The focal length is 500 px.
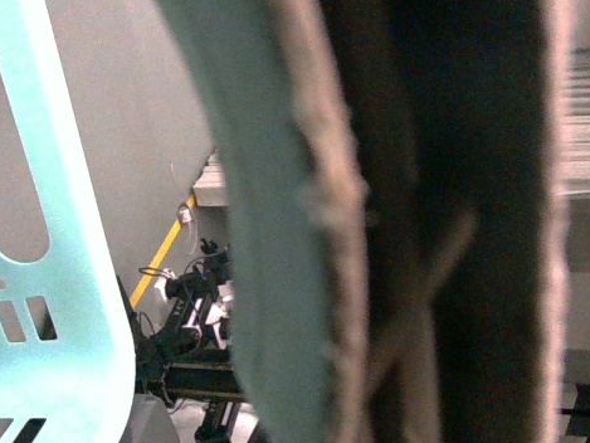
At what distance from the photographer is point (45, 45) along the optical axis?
19.0 cm

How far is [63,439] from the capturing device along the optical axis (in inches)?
8.43

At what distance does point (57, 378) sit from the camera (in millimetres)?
237

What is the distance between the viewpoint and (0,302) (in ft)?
0.768

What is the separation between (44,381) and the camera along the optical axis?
237 millimetres

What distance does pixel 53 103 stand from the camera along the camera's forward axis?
195 mm

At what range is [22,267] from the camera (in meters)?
0.224

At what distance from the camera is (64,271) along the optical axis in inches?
8.68

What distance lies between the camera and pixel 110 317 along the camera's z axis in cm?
22.8
